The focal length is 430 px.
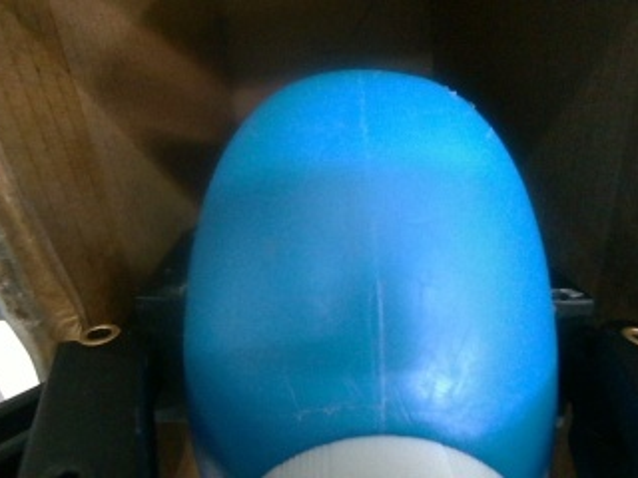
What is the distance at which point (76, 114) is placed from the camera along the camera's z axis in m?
0.063

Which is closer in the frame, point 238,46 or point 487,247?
point 487,247

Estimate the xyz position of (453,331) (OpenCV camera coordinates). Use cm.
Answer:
(1.9, 1.3, 6.2)

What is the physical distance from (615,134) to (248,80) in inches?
5.88

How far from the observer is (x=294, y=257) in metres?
0.065

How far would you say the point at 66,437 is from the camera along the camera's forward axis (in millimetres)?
54

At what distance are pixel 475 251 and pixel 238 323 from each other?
3.7 cm

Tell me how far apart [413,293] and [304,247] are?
1.7 centimetres

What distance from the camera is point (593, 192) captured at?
79 millimetres

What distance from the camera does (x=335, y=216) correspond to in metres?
0.065

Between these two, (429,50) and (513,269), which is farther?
(429,50)

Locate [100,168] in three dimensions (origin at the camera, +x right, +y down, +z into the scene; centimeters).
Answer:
(-3.6, -1.2, 7.0)

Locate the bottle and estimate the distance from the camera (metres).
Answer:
(369, 289), 0.062 metres

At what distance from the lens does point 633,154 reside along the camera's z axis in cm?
7.7

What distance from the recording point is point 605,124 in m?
0.080

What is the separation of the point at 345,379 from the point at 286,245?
2.1 centimetres

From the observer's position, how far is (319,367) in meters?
0.062

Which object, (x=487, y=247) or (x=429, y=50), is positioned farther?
(x=429, y=50)
